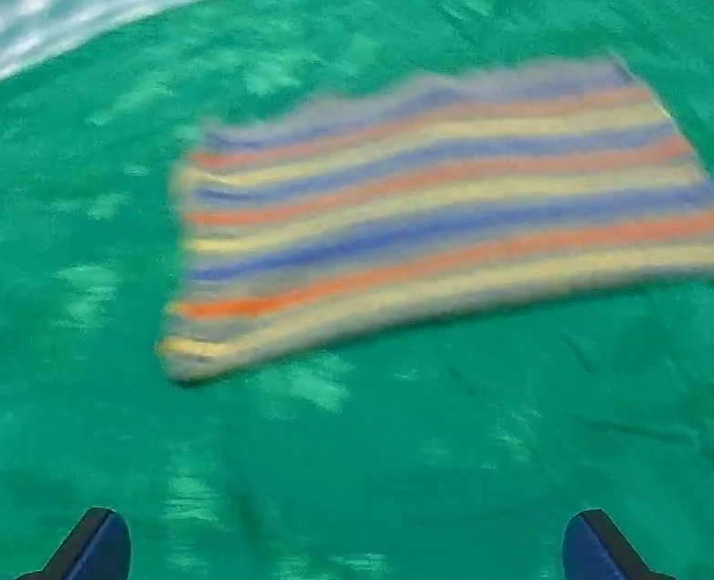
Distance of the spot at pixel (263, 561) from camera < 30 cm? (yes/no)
yes
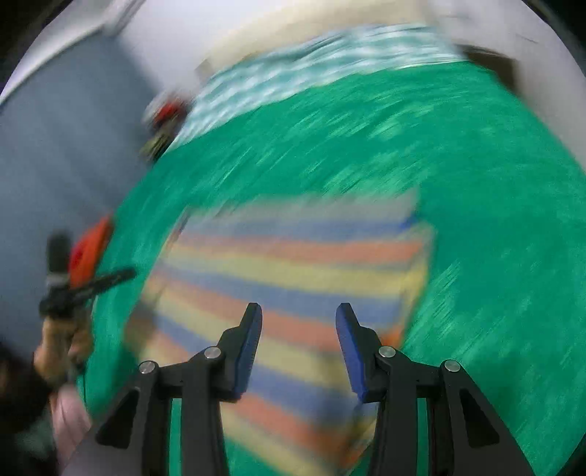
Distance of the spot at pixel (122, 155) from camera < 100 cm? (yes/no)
no
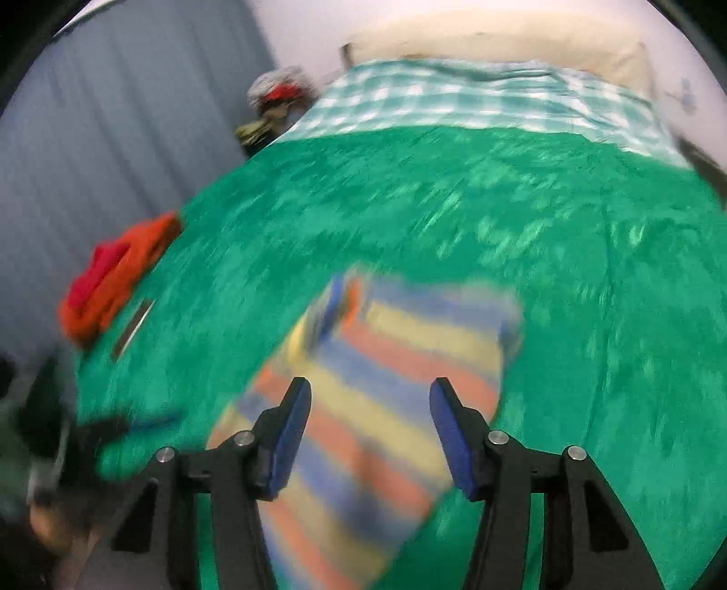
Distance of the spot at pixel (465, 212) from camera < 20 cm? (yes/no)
no
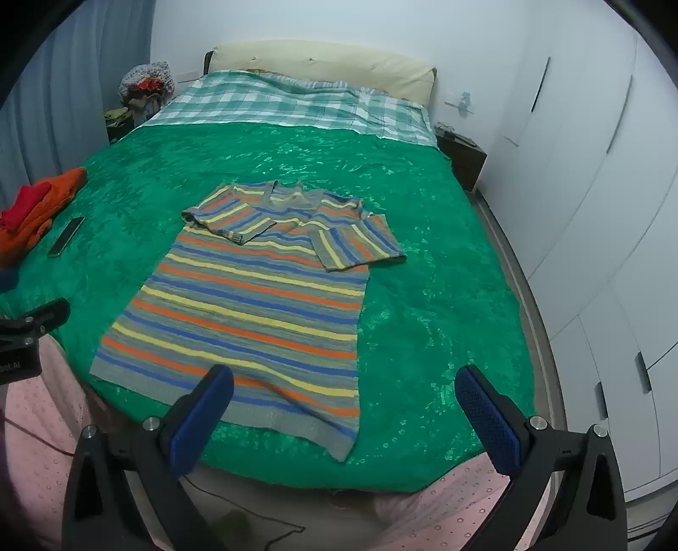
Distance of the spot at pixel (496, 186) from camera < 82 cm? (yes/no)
no
